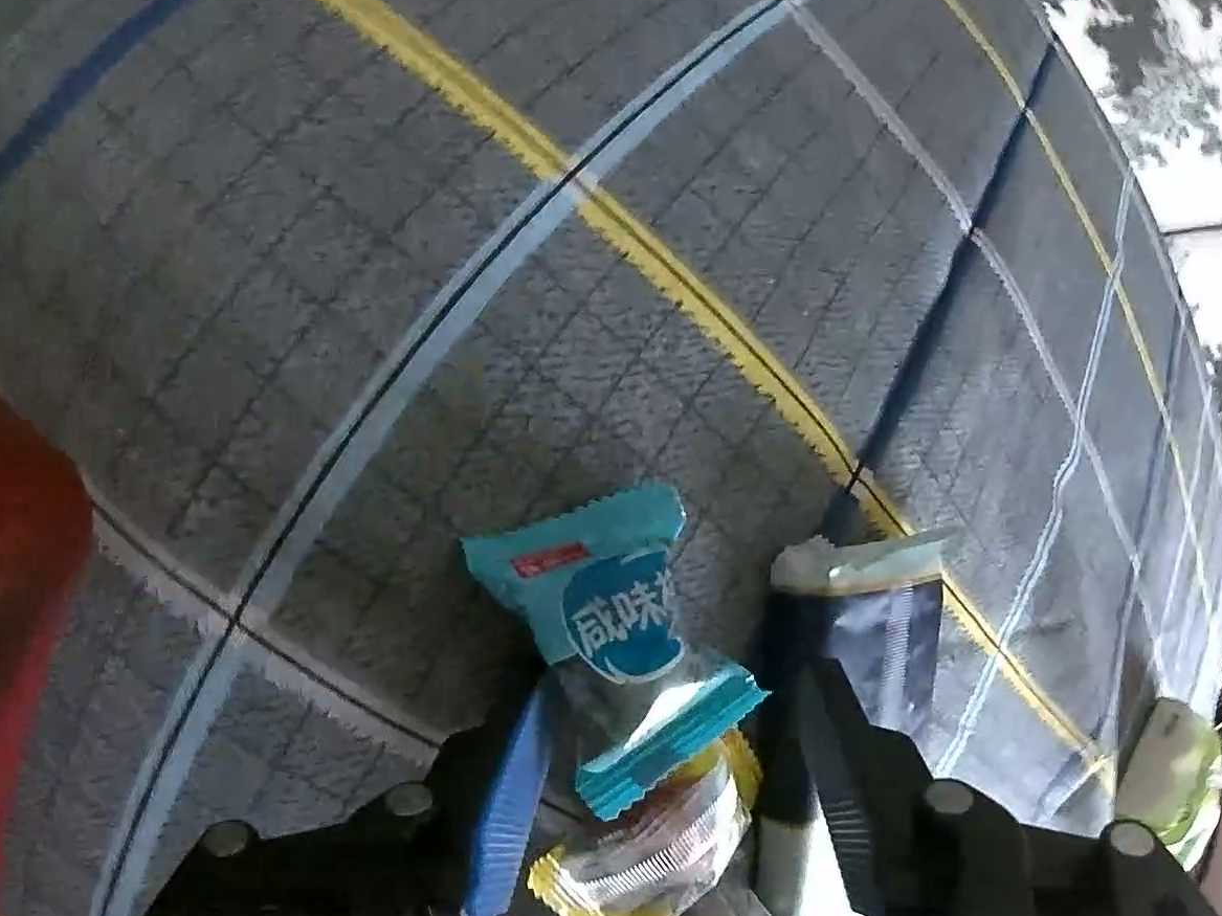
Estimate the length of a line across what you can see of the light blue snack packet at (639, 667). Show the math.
Physical size ~ 5.2 cm
Edges: (564, 514), (685, 761)
Apparent size = sqrt((685 - 564)**2 + (761 - 514)**2) = 275 px
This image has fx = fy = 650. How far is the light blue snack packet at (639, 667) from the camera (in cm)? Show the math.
Depth = focal length * physical size / apparent size = 650 * 5.2 / 275 = 12.3 cm
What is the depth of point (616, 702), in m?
0.112
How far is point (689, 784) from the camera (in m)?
0.122
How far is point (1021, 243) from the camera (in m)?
0.216
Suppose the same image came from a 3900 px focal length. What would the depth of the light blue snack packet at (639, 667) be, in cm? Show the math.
Depth = focal length * physical size / apparent size = 3900 * 5.2 / 275 = 73.7 cm
